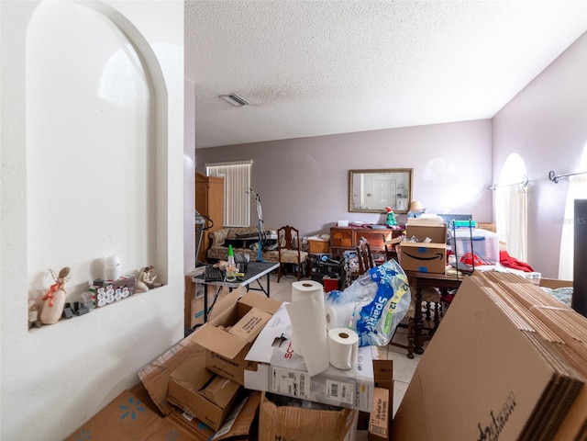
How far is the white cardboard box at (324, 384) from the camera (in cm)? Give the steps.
Endpoints: (268, 379), (374, 379)
Physical size ≈ 37.1 cm
Size in the image = 374 - 268 = 106 px
Focal length ≈ 260 px
Depth = focal length × physical size / size in the image = 260 × 37.1 / 106 = 91.0 cm
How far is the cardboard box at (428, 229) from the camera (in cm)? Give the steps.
Endpoints: (405, 229), (446, 231)
Physical size ≈ 39.9 cm
Size in the image = √((446 - 405)² + (231 - 229)²) = 41 px
Depth = focal length × physical size / size in the image = 260 × 39.9 / 41 = 253.0 cm
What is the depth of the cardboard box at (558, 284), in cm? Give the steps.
Endpoints: (540, 282), (572, 285)
Physical size ≈ 21.5 cm
Size in the image = √((572 - 540)² + (285 - 282)²) = 32 px
Depth = focal length × physical size / size in the image = 260 × 21.5 / 32 = 174.7 cm
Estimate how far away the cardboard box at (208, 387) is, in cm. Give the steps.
Endpoints: (171, 372), (230, 409)
Physical size ≈ 27.9 cm
Size in the image = √((230 - 171)² + (409 - 372)²) = 70 px
Depth = focal length × physical size / size in the image = 260 × 27.9 / 70 = 103.6 cm
